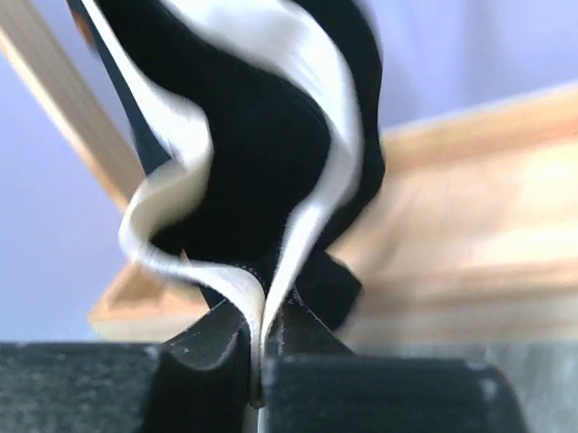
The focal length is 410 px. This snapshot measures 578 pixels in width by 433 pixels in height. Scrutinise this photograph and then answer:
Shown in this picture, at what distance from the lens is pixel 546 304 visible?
0.222 m

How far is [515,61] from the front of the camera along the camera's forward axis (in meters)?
0.416

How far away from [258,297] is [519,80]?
431mm

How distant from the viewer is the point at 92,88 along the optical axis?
38.3cm

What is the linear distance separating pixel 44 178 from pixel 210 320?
0.406 meters

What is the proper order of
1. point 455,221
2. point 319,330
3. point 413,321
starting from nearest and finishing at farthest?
point 319,330 < point 413,321 < point 455,221

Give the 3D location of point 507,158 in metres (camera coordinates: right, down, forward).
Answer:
(0.210, -0.056, 0.390)

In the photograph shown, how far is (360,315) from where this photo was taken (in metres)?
0.268

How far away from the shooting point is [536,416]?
21.0 centimetres

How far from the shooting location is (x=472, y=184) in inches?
14.98

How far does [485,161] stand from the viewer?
39.9 cm

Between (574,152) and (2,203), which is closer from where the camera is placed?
(574,152)

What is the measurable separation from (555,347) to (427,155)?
237 millimetres

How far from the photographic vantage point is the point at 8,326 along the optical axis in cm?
40.1

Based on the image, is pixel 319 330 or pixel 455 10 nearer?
pixel 319 330

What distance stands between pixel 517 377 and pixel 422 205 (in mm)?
186

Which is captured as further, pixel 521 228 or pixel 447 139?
pixel 447 139

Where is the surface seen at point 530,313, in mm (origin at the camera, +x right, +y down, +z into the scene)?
(137, 55, 228)

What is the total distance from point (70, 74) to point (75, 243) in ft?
0.589

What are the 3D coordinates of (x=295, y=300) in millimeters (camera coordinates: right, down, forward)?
(2, 23, 109)

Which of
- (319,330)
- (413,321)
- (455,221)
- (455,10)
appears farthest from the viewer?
(455,10)

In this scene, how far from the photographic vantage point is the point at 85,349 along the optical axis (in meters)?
0.034

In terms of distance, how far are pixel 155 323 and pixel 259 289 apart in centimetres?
26.0
